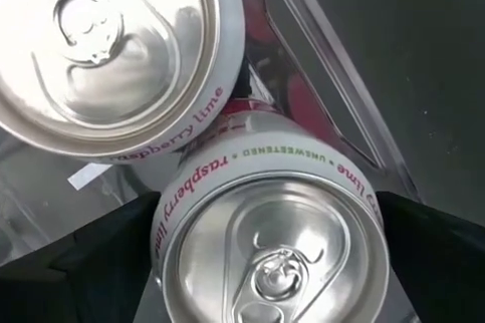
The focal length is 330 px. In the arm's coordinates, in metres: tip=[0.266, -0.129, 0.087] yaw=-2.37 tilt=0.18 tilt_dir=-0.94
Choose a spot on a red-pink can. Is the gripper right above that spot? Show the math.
Red-pink can: pixel (272, 253)
Where the gripper would land: (268, 199)
Offset right in the image ≈ -0.001 m
Offset up in the image ≈ -0.007 m
Image right, in the arm's axes = (cos(yaw), sin(yaw)) = (cos(-2.37), sin(-2.37)) = (-0.717, -0.697)
Image up, in the arm's axes = (-sin(yaw), cos(yaw)) = (0.697, -0.717)
Move = offset right × image right + offset up × image up = -0.001 × (-0.717, -0.697) + (-0.007) × (0.697, -0.717) = (-0.004, 0.006) m
New position = tip + move = (0.266, -0.129) + (-0.004, 0.006) = (0.262, -0.123) m
Distance to move = √((-0.004)² + 0.006²) = 0.007 m
Lined up (within 0.02 m)? 0.007 < 0.02, so yes
